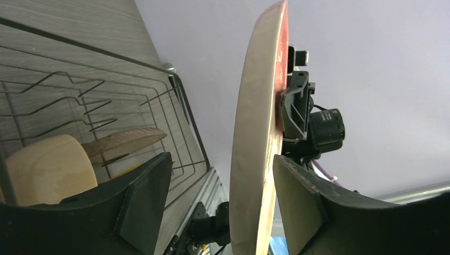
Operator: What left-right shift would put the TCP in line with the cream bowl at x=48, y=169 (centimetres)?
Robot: left 15.8 cm
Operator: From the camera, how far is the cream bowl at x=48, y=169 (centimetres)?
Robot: 20.6 cm
